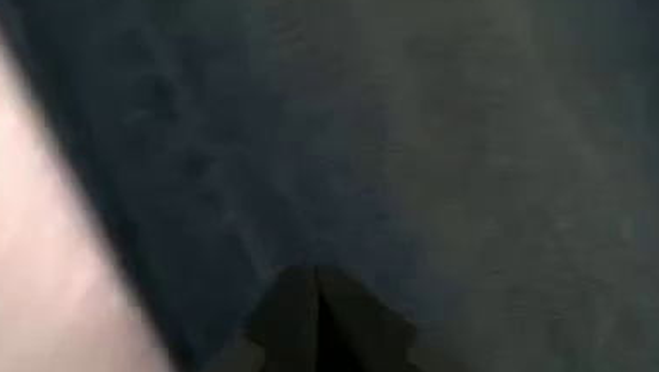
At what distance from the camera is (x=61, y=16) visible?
15.5 cm

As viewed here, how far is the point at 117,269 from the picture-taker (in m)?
0.147

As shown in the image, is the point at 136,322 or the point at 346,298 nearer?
the point at 346,298

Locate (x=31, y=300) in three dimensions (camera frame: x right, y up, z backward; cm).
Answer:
(-7.8, -3.0, -13.6)

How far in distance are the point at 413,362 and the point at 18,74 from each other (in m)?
0.138

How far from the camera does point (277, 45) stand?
0.180m

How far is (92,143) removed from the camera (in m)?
0.152

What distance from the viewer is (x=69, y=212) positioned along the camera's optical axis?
14.5 centimetres

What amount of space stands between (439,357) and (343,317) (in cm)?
1.5

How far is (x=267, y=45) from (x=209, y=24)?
2.0 centimetres

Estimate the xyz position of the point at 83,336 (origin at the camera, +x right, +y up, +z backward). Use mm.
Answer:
(-65, -40, -139)

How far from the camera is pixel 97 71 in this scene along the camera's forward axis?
0.512ft

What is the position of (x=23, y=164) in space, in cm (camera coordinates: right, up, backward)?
(-8.4, 0.6, -14.4)

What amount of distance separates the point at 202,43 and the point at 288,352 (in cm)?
12.5

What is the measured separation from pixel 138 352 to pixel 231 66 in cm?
8.9

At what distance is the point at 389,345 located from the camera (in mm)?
72

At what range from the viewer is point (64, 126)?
0.493 ft

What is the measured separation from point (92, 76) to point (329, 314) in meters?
0.112

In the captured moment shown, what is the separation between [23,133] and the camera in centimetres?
14.6
